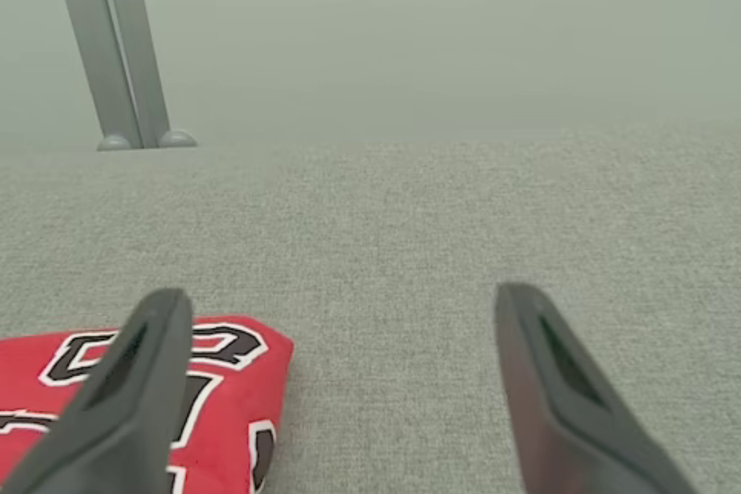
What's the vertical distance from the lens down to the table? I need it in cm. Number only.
19.0
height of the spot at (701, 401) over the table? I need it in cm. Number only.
0.0
